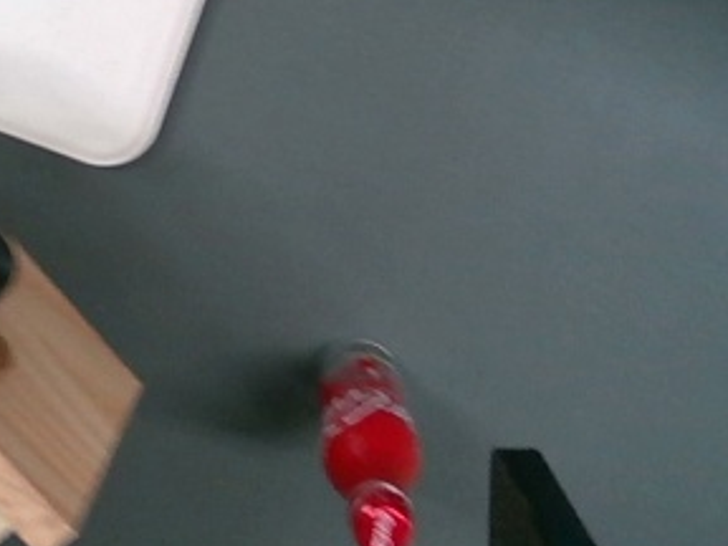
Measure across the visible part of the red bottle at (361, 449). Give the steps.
Physical span ≈ 5.2 cm
Edge pixels: (322, 449), (420, 449)
Apparent span = 420 - 322 = 98 px
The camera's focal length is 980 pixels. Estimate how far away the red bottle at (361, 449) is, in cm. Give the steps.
Depth = focal length × physical span / apparent span = 980 × 5.2 / 98 = 52.0 cm
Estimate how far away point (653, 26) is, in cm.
59.5
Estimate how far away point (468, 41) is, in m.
0.599
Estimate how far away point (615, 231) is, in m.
0.613
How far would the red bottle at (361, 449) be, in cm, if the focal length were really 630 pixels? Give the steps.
Depth = focal length × physical span / apparent span = 630 × 5.2 / 98 = 33.4 cm
